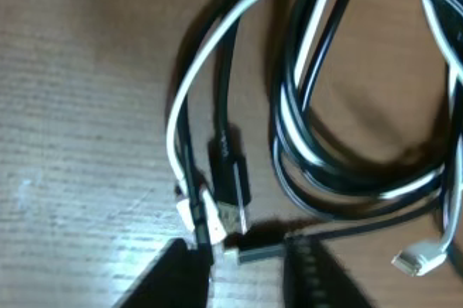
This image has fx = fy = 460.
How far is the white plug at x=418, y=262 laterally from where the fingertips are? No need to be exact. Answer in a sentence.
The lateral move that lines the hand up with the white plug at x=418, y=262 is 8 centimetres to the right.
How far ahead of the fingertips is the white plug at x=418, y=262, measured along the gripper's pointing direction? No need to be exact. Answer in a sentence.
The forward distance from the fingertips along the gripper's pointing direction to the white plug at x=418, y=262 is 10 centimetres.
